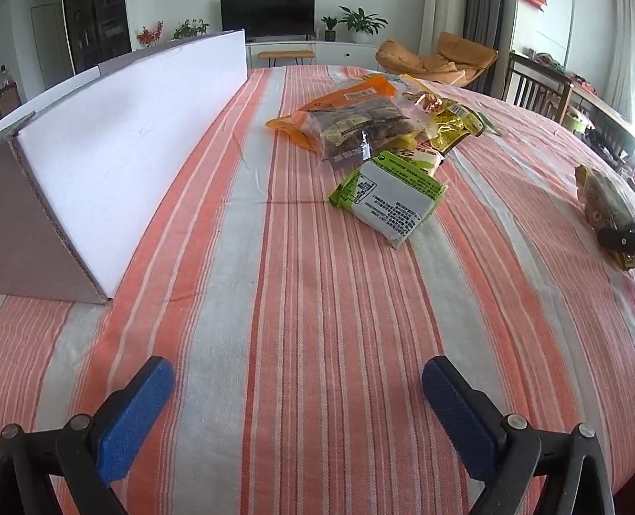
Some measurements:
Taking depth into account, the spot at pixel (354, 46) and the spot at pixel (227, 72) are 256.8 cm apart.
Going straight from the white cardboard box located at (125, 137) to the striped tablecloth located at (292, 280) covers 12.4 cm.
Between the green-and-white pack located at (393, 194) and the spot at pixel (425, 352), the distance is 9.4 cm.
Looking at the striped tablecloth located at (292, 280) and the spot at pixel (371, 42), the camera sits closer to the striped tablecloth located at (292, 280).
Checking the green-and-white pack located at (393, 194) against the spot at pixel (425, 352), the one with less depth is the spot at pixel (425, 352).
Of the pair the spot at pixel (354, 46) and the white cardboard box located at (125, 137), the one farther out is the spot at pixel (354, 46).
